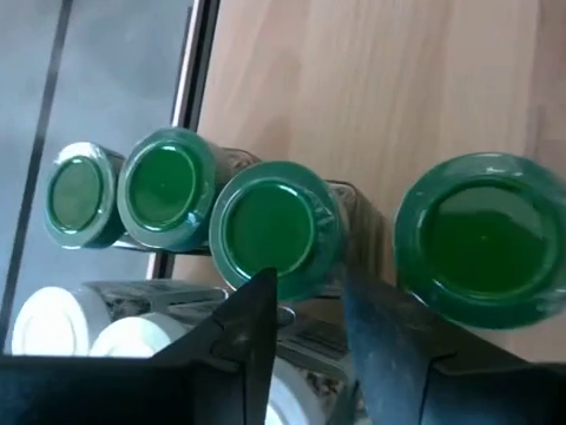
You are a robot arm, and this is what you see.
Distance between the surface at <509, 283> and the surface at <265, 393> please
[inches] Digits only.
2.4
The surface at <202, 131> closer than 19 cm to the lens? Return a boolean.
false
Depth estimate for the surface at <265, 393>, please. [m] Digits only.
0.077
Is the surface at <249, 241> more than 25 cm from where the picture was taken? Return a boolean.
false
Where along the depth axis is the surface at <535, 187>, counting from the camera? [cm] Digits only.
9.1
